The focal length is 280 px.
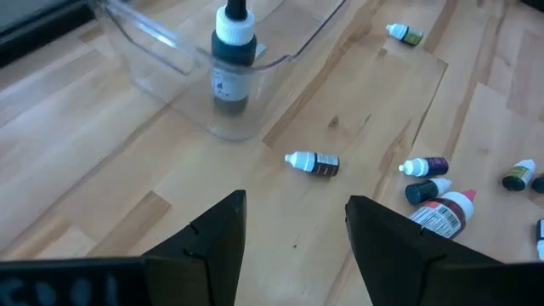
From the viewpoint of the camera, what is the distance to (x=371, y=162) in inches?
10.90

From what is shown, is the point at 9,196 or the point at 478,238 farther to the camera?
the point at 478,238

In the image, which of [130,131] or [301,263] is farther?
[130,131]

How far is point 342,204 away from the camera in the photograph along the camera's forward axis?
251 millimetres

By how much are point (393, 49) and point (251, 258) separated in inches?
12.73

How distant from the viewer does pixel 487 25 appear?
0.437 meters

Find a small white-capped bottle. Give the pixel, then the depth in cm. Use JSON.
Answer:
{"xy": [314, 163], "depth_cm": 24.7}

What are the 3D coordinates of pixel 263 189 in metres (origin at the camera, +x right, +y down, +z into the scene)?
(-0.009, 0.030, 0.244)

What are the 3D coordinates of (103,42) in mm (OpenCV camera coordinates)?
(-179, -119, 286)

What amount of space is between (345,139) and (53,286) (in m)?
0.272

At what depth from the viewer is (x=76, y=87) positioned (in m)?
0.256

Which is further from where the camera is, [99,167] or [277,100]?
[277,100]

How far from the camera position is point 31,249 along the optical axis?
0.633 ft

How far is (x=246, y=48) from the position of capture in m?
0.205

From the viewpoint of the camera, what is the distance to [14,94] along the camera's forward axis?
0.794 ft

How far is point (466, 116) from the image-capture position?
1.093 feet

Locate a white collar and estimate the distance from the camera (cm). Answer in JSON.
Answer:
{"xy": [235, 29], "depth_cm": 18.9}

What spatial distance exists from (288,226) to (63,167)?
19.1 centimetres

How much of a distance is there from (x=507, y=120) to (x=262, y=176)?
0.326 metres
